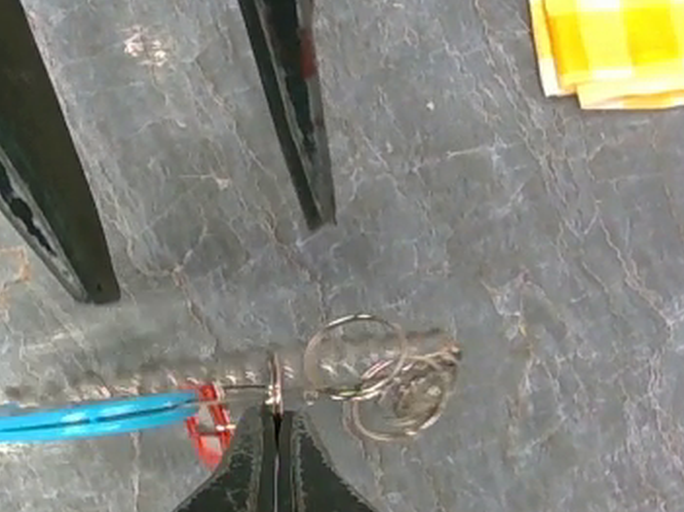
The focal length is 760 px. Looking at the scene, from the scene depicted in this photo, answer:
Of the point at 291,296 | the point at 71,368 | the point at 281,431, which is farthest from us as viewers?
the point at 291,296

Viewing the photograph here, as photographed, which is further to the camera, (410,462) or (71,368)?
(410,462)

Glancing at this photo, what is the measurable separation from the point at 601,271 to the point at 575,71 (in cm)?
9.0

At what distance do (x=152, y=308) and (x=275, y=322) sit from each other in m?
0.052

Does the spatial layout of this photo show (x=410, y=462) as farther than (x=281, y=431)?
Yes

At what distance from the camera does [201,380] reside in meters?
0.313

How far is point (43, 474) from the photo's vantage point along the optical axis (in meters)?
0.298

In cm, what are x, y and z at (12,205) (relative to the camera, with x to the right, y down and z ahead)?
(-4.7, -0.7, 10.7)

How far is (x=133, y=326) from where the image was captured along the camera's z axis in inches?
12.10

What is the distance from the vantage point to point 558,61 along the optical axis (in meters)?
0.344

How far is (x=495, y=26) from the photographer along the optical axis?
1.136 feet

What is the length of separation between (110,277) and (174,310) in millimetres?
189

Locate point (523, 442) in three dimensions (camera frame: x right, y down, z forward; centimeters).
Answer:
(8.3, 8.6, 34.9)

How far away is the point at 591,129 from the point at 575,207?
36 millimetres

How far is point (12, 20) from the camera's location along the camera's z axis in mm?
120

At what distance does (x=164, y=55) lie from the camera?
31.2 cm

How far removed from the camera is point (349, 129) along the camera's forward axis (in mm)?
330

